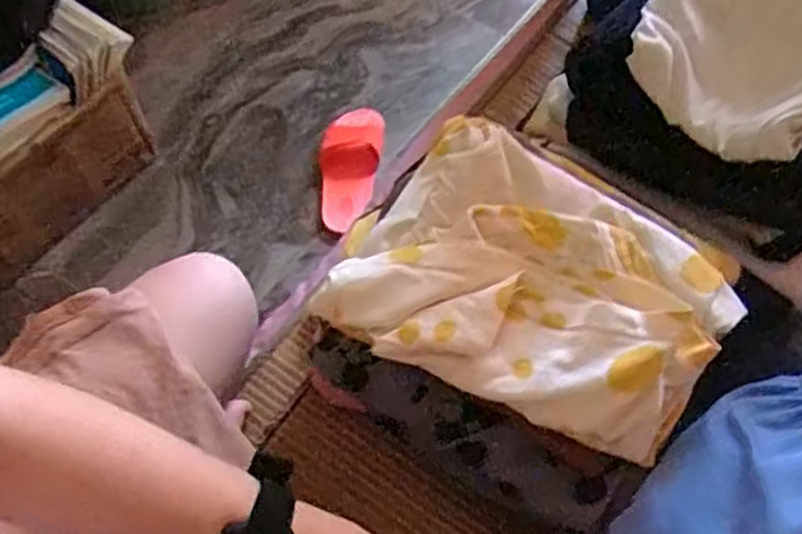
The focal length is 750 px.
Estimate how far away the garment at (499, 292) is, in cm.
50.5
